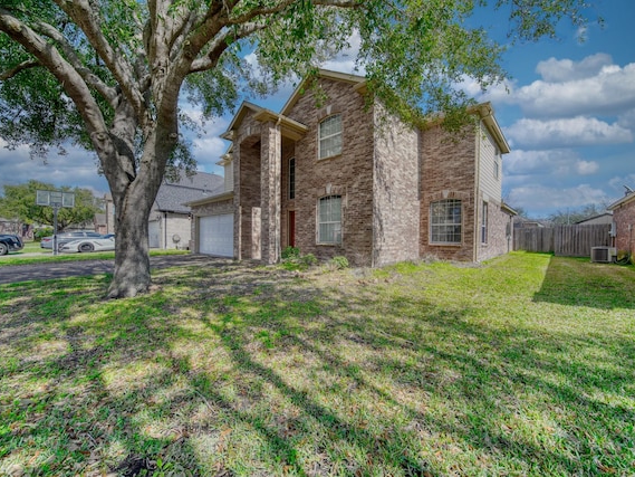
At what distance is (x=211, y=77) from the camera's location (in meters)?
9.88

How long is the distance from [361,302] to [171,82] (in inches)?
214

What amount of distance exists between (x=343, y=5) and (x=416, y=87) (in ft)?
9.37

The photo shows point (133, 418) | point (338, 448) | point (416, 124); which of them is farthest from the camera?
point (416, 124)

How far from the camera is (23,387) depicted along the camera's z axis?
2580 mm

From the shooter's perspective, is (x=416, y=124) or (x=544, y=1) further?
(x=416, y=124)

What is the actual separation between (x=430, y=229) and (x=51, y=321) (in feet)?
36.8

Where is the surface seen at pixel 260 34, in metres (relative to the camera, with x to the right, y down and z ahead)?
(-1.26, -4.59, 6.17)

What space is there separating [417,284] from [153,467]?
627 cm

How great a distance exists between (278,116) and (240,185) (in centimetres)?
344

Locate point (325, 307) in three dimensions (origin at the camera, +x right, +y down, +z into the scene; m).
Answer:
(0.15, 1.26, 4.99)

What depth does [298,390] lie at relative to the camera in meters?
2.43

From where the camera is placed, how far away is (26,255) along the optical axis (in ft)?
50.9

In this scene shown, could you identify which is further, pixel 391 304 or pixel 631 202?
pixel 631 202

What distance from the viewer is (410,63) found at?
6521 millimetres

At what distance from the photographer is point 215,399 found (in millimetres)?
2339

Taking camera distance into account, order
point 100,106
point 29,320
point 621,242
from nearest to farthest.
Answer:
point 29,320 → point 100,106 → point 621,242

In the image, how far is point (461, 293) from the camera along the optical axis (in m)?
5.92

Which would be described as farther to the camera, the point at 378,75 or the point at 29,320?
the point at 378,75

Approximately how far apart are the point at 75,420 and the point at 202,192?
26.0m

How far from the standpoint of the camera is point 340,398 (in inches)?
91.2

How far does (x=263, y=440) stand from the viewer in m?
1.88

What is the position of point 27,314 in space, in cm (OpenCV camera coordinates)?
(-487, 128, 470)
